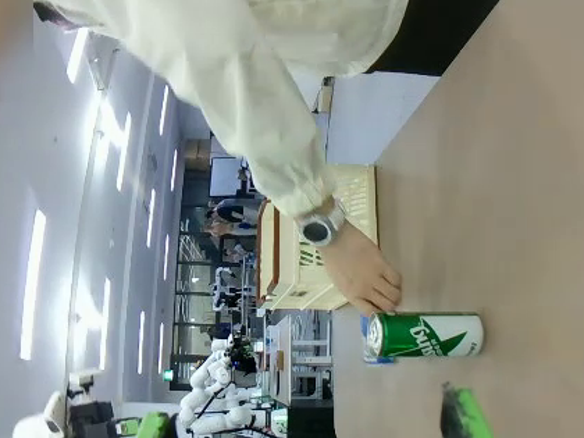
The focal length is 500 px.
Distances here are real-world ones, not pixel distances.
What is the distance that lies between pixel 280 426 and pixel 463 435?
2.65m

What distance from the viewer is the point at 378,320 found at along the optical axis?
0.55m

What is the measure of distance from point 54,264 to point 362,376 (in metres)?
2.98

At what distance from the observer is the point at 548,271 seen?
44.3cm

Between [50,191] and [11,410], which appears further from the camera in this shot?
[50,191]

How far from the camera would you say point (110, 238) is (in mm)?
4523

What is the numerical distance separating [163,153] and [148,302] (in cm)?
148.0

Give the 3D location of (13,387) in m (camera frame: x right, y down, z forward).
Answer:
(-1.712, 0.974, 2.579)

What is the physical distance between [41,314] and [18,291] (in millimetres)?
361

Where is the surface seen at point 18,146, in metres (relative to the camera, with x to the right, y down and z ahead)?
(-1.671, -0.475, 2.730)

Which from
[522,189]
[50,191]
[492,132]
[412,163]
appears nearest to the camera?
[522,189]

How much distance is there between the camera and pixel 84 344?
384.0 centimetres

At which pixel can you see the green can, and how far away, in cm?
(426, 334), 54.0 cm

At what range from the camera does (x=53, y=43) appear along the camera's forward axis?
3068 mm

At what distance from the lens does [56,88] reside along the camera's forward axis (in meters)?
3.19

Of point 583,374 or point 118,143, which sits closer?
point 583,374

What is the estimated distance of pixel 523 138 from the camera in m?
0.50

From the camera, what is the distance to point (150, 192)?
482.1cm
